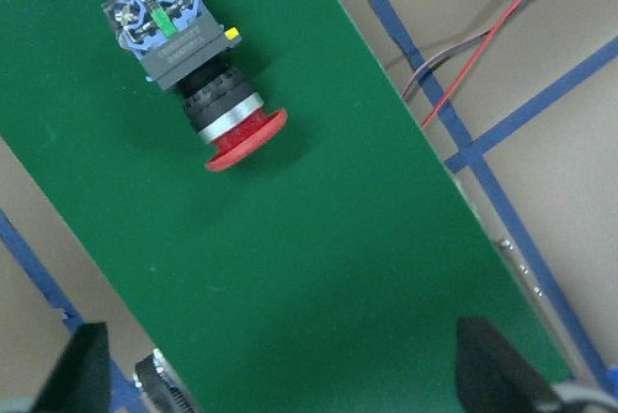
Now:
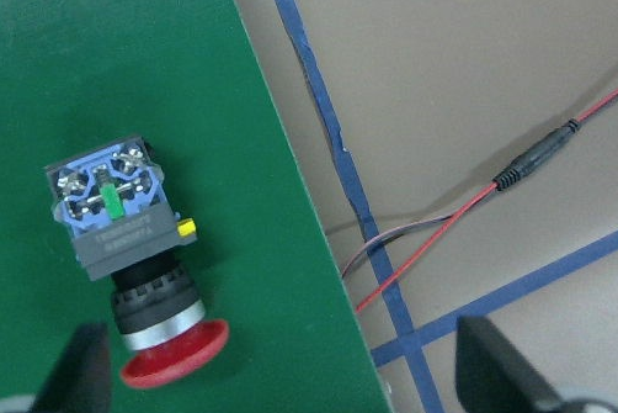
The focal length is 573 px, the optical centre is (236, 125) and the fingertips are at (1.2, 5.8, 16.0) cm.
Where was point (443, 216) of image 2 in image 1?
[482, 32]
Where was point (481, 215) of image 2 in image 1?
[518, 24]
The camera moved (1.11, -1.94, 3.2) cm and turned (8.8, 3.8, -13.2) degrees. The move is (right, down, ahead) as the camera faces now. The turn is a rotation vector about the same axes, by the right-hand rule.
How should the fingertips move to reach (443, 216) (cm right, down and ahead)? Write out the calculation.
In image 1: (482, 32)
Lens distortion: small
With the camera's turn undone = (482, 32) rotated by (-8.8, -3.8, 13.2) degrees = (441, 174)
Disparity in y = 174 - 216 = -42 px
Pixels from centre = 174 - 125 = 49 px
Depth = (focal length * move down - pixels from centre * move ahead) / disparity = (573 * (-1.94) - 49 * 3.2) / (-42) = (-1111.62 - 156.8) / (-42) = -1268.42 / (-42) = 30.2 cm
Right of the camera = (x - centre x) * depth / focal length = (443 - 236) * 30.2 / 573 = 10.9 cm
Down from the camera = (y - centre y) * depth / focal length = (216 - 125) * 30.2 / 573 = 4.8 cm
From the fingertips = (right, down, depth) - fingertips = (10.9, 4.8, 30.2) - (1.2, 5.8, 16.0) = (9.7, -1.0, 14.2) cm
Between the fingers? no
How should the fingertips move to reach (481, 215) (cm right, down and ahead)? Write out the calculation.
In image 1: (518, 24)
Lens distortion: small
With the camera's turn undone = (518, 24) rotated by (-8.8, -3.8, 13.2) degrees = (476, 174)
Disparity in y = 174 - 215 = -41 px
Pixels from centre = 174 - 125 = 49 px
Depth = (focal length * move down - pixels from centre * move ahead) / disparity = (573 * (-1.94) - 49 * 3.2) / (-41) = (-1111.62 - 156.8) / (-41) = -1268.42 / (-41) = 30.9 cm
Right of the camera = (x - centre x) * depth / focal length = (481 - 236) * 30.9 / 573 = 13.2 cm
Down from the camera = (y - centre y) * depth / focal length = (215 - 125) * 30.9 / 573 = 4.9 cm
From the fingertips = (right, down, depth) - fingertips = (13.2, 4.9, 30.9) - (1.2, 5.8, 16.0) = (12.0, -0.9, 14.9) cm
Between the fingers? no
